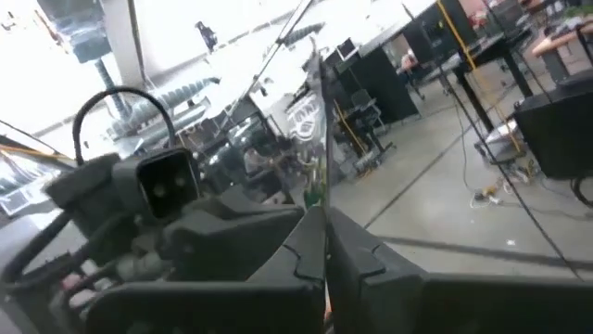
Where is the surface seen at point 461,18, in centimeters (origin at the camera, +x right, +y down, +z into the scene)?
(135.9, -122.1, 240.3)

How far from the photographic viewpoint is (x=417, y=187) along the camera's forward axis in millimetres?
3285

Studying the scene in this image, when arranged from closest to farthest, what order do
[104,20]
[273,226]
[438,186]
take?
[273,226]
[104,20]
[438,186]

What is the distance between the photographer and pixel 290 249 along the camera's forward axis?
2.83 inches

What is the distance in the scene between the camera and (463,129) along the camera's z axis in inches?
157.25

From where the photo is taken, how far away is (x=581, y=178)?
6.128ft

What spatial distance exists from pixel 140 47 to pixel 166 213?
13.299ft

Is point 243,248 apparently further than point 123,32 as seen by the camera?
No

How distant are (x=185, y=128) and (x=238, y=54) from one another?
58.11 inches

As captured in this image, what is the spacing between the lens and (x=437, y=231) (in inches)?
92.60

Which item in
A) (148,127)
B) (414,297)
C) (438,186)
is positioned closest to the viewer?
(414,297)

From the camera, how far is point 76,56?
2459mm

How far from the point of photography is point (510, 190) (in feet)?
7.37

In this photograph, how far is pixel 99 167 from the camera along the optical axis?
0.25 m

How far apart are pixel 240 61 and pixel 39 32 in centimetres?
281.5

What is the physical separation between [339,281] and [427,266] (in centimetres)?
227.2

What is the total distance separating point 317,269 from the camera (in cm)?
6.3

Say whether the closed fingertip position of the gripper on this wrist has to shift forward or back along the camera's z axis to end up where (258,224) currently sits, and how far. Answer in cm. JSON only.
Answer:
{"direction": "forward", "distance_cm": 6.4}

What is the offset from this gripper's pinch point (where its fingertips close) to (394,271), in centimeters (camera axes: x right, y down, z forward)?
(1.0, 0.3, -4.7)

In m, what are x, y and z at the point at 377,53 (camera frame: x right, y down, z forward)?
(1.373, -1.901, 4.907)

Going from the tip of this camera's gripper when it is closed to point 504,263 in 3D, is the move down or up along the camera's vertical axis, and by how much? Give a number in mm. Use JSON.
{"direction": "down", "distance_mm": 519}

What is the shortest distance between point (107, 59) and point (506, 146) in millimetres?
4001

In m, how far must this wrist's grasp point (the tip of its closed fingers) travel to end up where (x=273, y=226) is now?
0.07

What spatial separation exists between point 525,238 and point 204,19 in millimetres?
4013

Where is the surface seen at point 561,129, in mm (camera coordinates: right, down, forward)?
(1622, -242, 1803)

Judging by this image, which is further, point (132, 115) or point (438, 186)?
point (132, 115)

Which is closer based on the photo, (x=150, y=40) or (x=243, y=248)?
(x=243, y=248)
